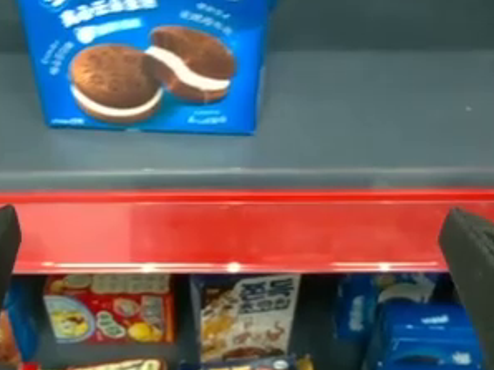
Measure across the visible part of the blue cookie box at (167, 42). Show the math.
Actual size: about 10.9 cm
Edge pixels: (27, 42), (264, 42)
Apparent size = 264 - 27 = 237 px
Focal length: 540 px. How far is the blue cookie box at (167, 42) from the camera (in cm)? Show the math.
Depth = focal length * actual size / apparent size = 540 * 10.9 / 237 = 24.8 cm
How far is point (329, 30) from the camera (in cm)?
35.2
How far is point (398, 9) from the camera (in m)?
0.373
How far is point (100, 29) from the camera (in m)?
0.244
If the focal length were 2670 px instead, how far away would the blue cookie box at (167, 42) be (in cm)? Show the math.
Depth = focal length * actual size / apparent size = 2670 * 10.9 / 237 = 122.8 cm
